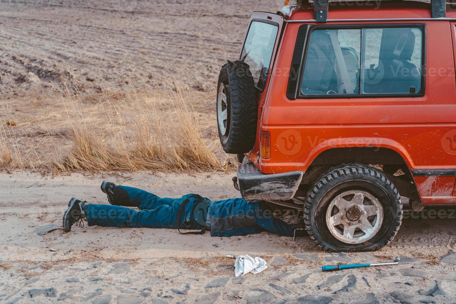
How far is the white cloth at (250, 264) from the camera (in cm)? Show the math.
Edges: (234, 266), (266, 262)
Actual span ~ 26.3 cm
Span in the image = sqrt((266 - 234)**2 + (266 - 262)**2) = 32 px
Focal length ~ 470 px
Depth = focal length * actual span / span in the image = 470 * 26.3 / 32 = 386.3 cm
